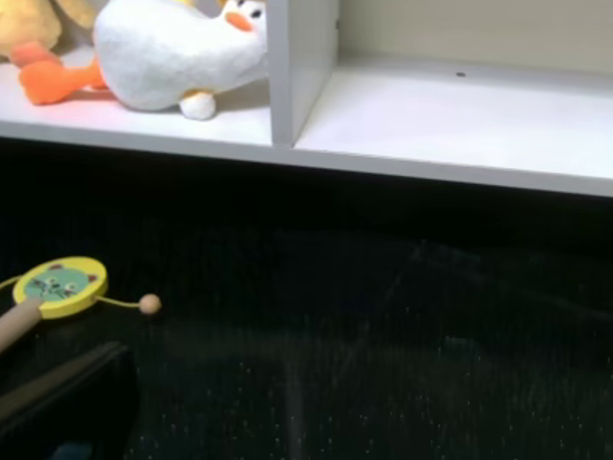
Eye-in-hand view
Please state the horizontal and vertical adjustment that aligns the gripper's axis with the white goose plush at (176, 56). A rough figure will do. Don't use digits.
Thirteen centimetres left and zero centimetres up
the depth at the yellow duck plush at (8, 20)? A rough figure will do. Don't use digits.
Thirty-eight centimetres
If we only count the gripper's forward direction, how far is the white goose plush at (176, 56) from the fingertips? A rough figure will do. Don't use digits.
Twenty-five centimetres
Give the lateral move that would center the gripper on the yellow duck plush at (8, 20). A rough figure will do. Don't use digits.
Twenty-nine centimetres left
